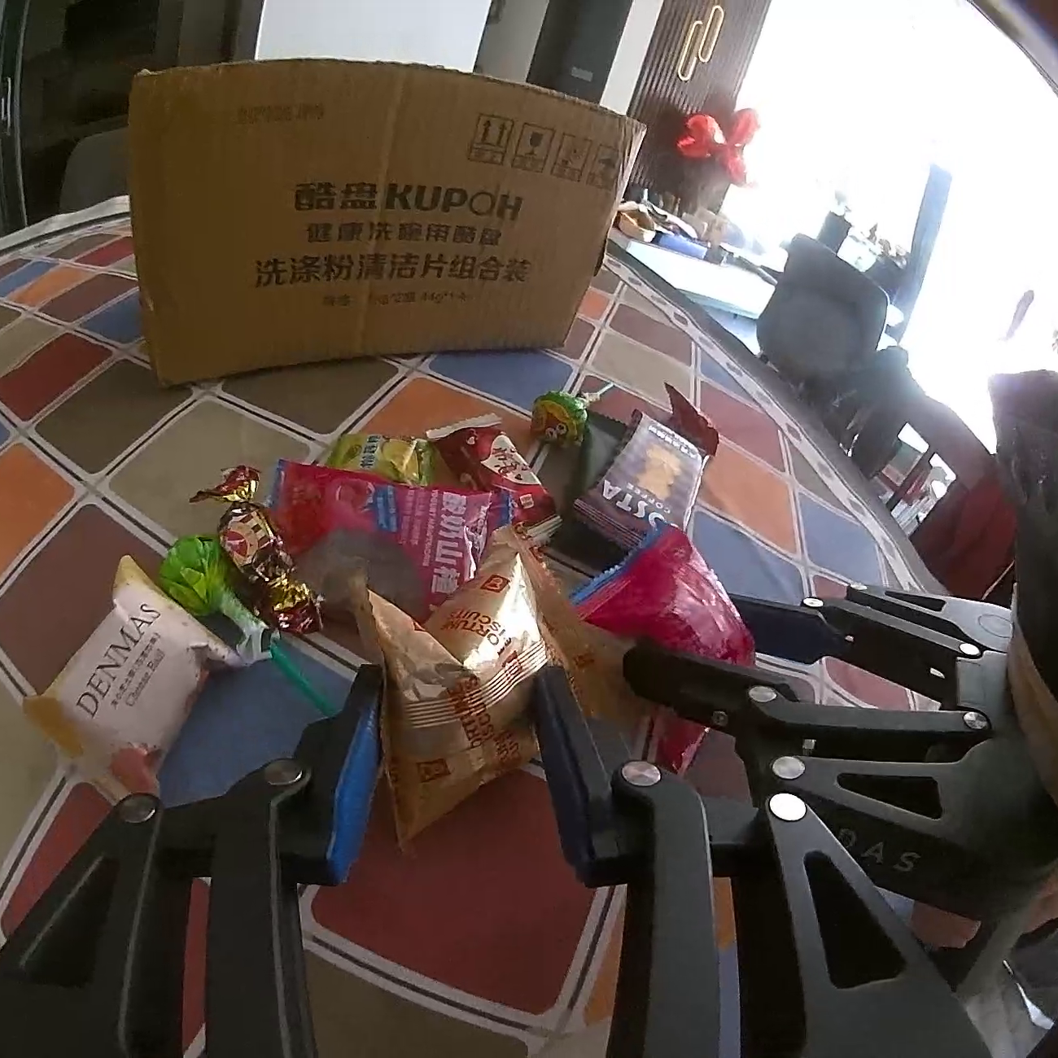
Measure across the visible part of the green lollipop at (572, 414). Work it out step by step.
Real size: about 2.3 cm
Edges: (570, 393), (576, 444)
Apparent size = sqrt((576 - 570)^2 + (444 - 393)^2) = 51 px
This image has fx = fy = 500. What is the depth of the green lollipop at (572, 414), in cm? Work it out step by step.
Distance from the camera = focal length * real size / apparent size = 500 * 2.3 / 51 = 22.5 cm
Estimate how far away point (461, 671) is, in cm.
10.2
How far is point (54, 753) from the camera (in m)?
0.104
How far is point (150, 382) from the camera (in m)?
0.204
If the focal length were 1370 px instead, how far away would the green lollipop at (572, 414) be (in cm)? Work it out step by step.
Distance from the camera = focal length * real size / apparent size = 1370 * 2.3 / 51 = 61.8 cm
